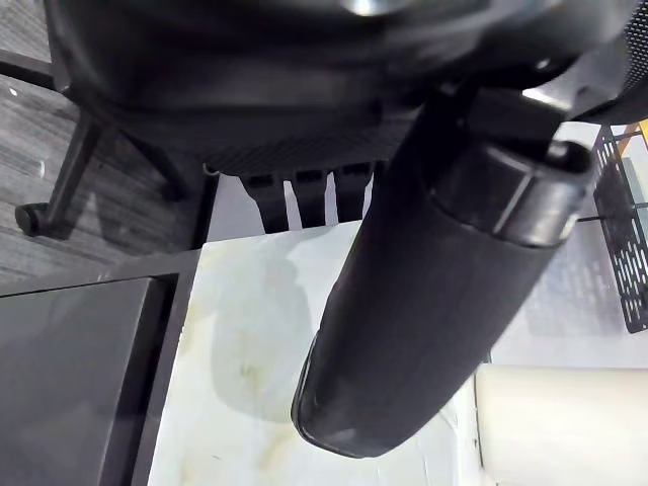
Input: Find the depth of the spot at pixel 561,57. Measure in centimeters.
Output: The camera is 4.4cm from the spot at pixel 561,57.
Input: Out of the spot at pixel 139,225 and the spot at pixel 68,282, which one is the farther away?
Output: The spot at pixel 139,225, I'd say.
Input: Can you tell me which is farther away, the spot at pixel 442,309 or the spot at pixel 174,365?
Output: The spot at pixel 174,365 is further.
